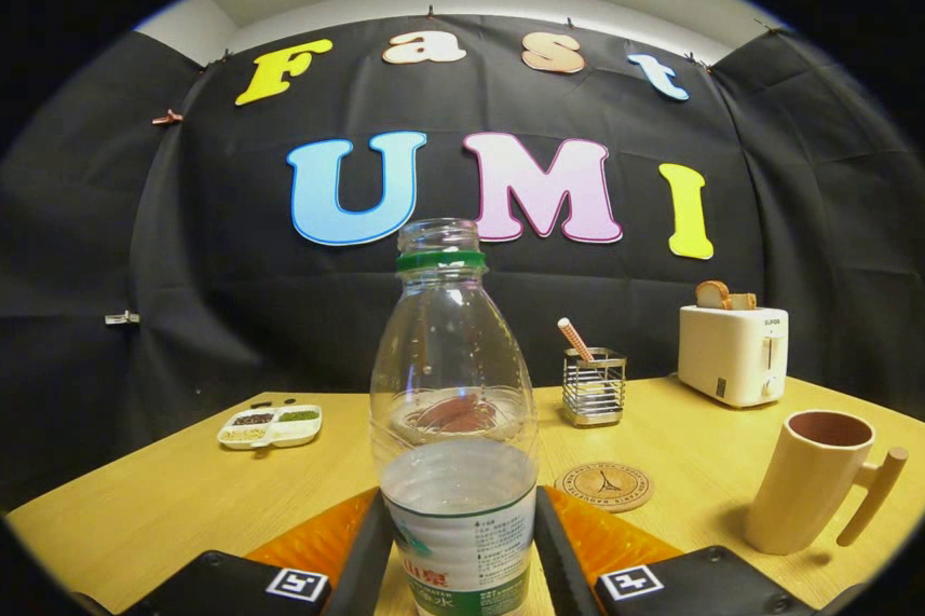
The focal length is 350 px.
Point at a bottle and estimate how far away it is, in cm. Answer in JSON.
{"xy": [452, 407], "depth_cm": 10.3}
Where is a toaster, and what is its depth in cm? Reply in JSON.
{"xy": [731, 364], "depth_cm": 41.2}
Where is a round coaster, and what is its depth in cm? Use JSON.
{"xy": [611, 486], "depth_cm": 25.5}
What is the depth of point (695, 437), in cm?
33.8
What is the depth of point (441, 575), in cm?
10.4
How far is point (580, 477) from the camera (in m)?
0.272
